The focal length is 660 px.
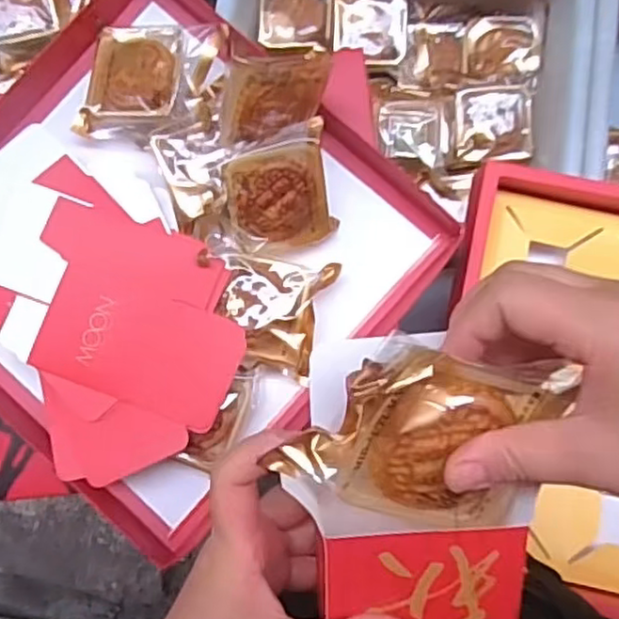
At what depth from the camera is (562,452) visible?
0.807 ft

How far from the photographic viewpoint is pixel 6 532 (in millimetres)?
1174

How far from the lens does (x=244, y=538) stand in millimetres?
290

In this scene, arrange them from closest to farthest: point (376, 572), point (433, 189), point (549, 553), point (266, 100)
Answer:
1. point (376, 572)
2. point (266, 100)
3. point (549, 553)
4. point (433, 189)

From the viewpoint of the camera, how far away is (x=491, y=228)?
23.03 inches

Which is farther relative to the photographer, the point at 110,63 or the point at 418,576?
the point at 110,63

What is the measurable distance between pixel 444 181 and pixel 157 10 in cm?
33.2

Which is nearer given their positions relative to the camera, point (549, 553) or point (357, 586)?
point (357, 586)

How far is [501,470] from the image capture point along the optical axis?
0.259m

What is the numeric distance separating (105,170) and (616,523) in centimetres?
52.6

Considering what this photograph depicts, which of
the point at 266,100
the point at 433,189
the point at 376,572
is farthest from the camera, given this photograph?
the point at 433,189

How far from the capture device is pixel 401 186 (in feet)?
1.814

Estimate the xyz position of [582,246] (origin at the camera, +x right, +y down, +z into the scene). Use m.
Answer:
(0.240, -0.056, 0.591)

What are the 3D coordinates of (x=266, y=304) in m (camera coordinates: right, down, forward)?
(-0.034, -0.004, 0.526)

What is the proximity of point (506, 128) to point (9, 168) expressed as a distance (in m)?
0.491

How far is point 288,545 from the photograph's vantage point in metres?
0.336

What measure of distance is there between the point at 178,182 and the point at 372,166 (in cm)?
16.1

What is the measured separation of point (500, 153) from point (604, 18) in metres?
0.156

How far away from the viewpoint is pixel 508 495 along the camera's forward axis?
0.982 feet

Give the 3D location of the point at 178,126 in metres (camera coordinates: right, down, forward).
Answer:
(-0.107, -0.149, 0.532)

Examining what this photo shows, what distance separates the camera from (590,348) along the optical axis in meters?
0.231

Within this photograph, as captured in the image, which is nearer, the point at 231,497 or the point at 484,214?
the point at 231,497

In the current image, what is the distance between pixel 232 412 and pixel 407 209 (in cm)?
22.1
